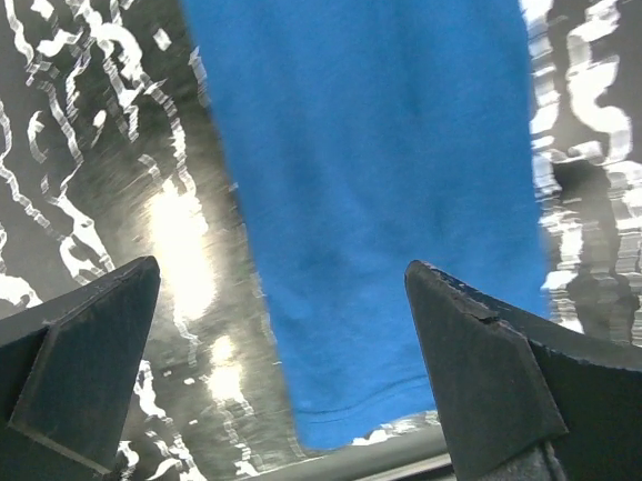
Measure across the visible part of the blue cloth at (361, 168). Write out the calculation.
True span ≈ 18.2 cm
Edges: (239, 201), (528, 123)
Span in the image = sqrt((528 - 239)^2 + (201 - 123)^2) = 299 px
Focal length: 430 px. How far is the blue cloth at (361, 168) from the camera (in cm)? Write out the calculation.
Depth = focal length * true span / span in the image = 430 * 18.2 / 299 = 26.2 cm
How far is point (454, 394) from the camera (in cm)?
11.0
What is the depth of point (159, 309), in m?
0.274
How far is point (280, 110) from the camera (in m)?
0.252
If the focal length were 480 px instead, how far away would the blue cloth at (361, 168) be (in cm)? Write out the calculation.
Depth = focal length * true span / span in the image = 480 * 18.2 / 299 = 29.2 cm
